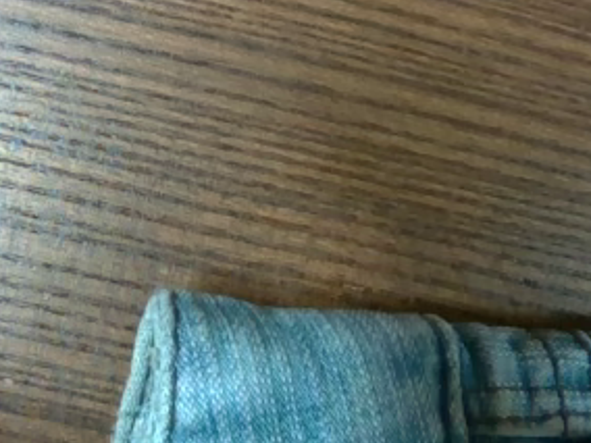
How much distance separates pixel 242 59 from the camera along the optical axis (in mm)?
99

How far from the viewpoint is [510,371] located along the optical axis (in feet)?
0.327

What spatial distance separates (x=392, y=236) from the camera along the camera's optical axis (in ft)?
0.337

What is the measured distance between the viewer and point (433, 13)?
102 mm

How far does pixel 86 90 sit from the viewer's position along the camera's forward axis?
3.84 inches

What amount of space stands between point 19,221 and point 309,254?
4.3 centimetres

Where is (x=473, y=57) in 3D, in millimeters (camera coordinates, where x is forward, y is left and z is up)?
(103, -26, 25)

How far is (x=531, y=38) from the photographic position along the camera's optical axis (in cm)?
10.3

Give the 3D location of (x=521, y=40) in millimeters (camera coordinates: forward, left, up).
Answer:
(103, -34, 27)

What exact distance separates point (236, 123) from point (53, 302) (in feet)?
0.125

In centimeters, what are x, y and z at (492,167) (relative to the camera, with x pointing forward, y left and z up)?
(10.4, -3.0, 0.8)

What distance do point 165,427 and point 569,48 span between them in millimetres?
81

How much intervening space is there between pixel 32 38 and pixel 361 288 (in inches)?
2.39

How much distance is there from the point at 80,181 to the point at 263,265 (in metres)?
0.030

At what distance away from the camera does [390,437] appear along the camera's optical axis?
0.314ft

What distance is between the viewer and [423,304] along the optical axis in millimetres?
104

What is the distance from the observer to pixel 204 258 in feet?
0.329
